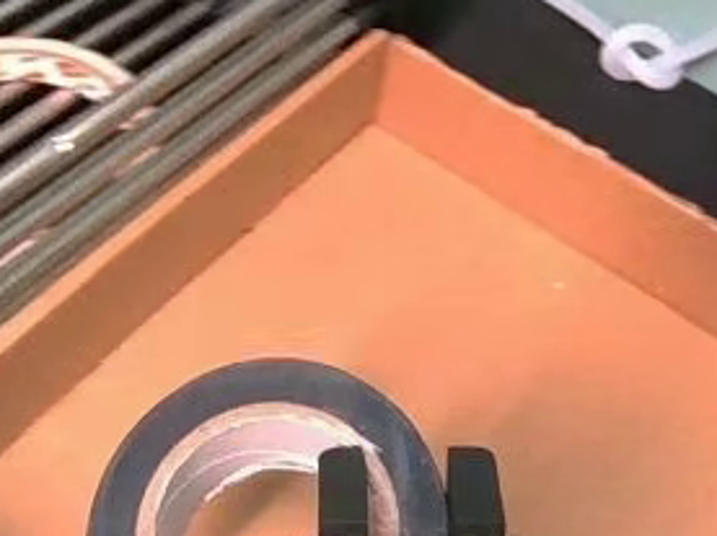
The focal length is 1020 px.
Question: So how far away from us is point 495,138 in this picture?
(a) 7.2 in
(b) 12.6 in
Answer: b

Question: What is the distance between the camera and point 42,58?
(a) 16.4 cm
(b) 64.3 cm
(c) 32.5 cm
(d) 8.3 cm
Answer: c

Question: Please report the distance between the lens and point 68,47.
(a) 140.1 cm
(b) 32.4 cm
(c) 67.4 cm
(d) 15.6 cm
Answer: b

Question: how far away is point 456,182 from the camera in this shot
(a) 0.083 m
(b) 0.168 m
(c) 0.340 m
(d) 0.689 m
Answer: c

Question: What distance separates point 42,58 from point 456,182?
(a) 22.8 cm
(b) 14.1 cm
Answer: b

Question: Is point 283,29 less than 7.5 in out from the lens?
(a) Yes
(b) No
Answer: b

